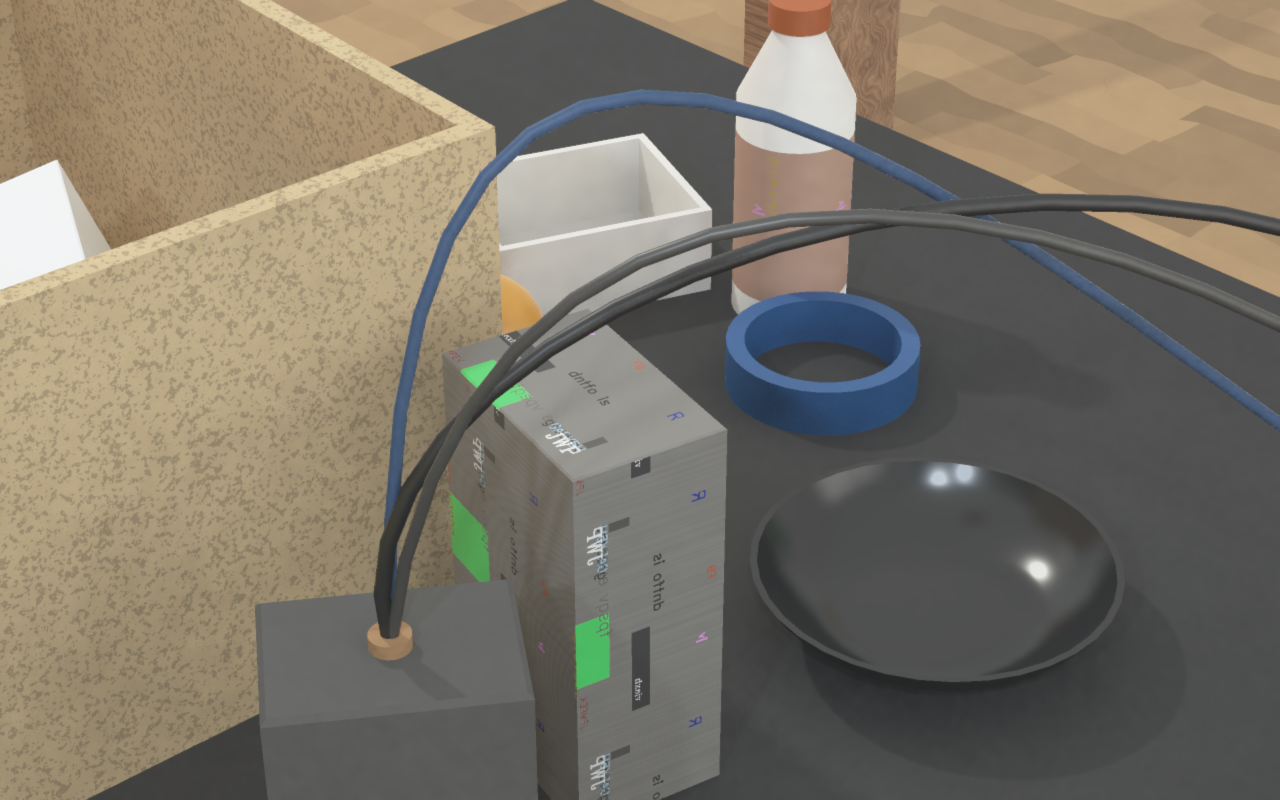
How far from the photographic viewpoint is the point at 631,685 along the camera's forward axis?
874 millimetres

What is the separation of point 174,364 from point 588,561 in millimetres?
165

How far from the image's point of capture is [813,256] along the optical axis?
1183mm

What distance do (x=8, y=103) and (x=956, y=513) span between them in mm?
530

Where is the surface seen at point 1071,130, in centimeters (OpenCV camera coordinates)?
(50.0, -31.3, 276.6)

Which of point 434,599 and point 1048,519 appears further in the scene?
point 1048,519

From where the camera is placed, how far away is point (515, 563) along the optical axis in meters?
0.876

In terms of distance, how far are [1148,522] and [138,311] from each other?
0.473m

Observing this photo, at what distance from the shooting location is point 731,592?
3.358ft

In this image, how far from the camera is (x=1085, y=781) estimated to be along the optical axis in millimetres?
923

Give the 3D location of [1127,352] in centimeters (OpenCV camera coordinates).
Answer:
(24.3, -2.4, 118.7)

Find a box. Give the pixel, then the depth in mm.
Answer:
(600,557), 834 mm

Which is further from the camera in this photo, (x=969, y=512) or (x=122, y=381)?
(x=969, y=512)

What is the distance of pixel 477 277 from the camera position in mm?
934

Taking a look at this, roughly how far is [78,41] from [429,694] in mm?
540

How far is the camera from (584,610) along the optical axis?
2.765ft

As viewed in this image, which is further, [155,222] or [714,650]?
[155,222]

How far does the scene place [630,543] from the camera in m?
0.839
